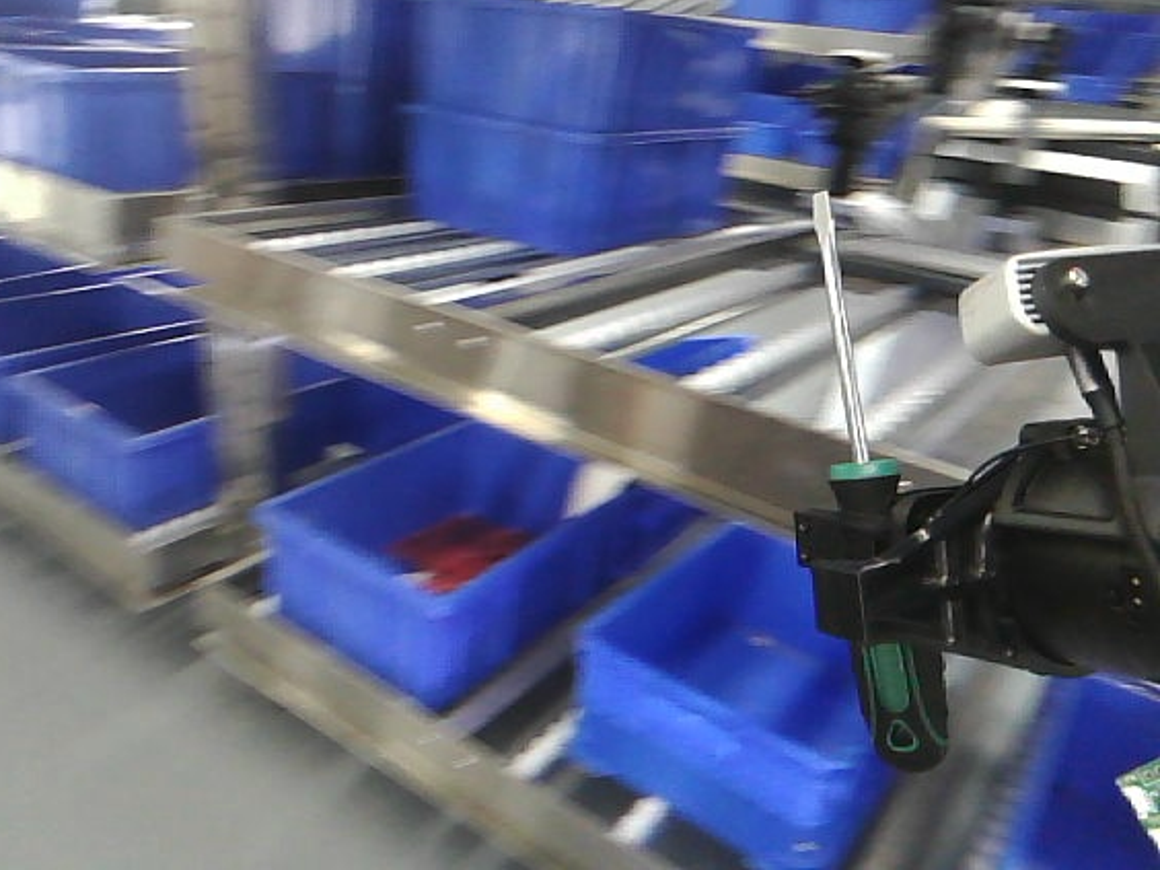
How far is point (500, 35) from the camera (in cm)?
143.8
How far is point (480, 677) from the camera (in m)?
1.294
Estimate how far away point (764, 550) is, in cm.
149.4
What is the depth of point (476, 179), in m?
1.496
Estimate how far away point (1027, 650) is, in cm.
29.0
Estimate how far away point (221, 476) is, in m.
1.679
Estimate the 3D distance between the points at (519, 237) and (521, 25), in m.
0.295
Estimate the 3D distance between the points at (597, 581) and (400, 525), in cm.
32.3
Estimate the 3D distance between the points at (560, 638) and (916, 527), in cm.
114.3
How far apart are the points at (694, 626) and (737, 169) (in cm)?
72.4
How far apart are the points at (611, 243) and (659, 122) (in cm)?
17.6
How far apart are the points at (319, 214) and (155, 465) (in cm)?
56.0
